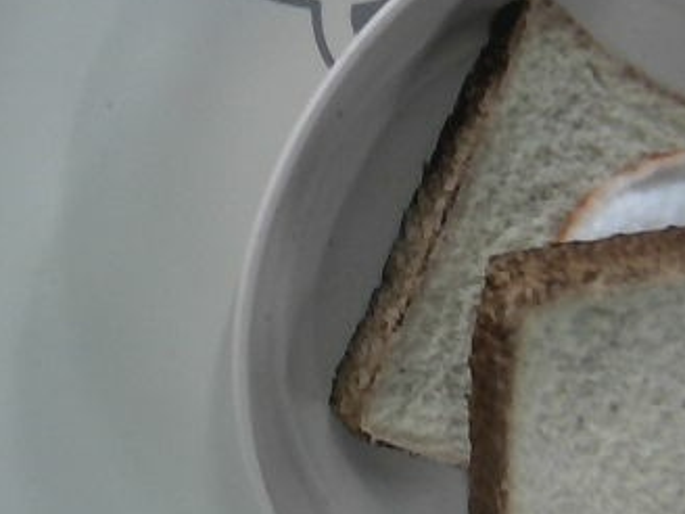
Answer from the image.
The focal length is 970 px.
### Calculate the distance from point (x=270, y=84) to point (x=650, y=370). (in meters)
0.108

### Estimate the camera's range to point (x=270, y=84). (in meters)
0.227

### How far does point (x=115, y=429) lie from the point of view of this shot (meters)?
0.227

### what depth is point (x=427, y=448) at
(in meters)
0.241

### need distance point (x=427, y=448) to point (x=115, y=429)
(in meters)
0.076

